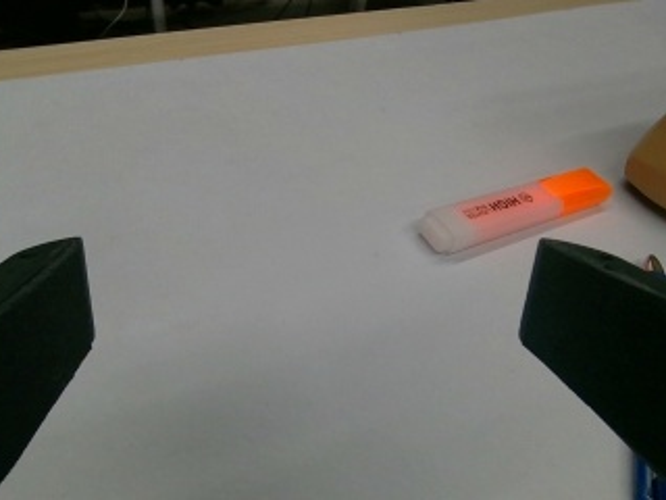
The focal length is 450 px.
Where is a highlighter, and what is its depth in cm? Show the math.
Pixel: (519, 209)
Edge pixels: (509, 189), (522, 231)
Span in the image = √((522 - 509)² + (231 - 189)²) = 44 px
True span ≈ 2.4 cm
Depth = focal length × true span / span in the image = 450 × 2.4 / 44 = 24.5 cm
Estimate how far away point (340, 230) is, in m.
0.239
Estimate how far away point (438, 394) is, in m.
0.182
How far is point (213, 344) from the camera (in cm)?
19.1
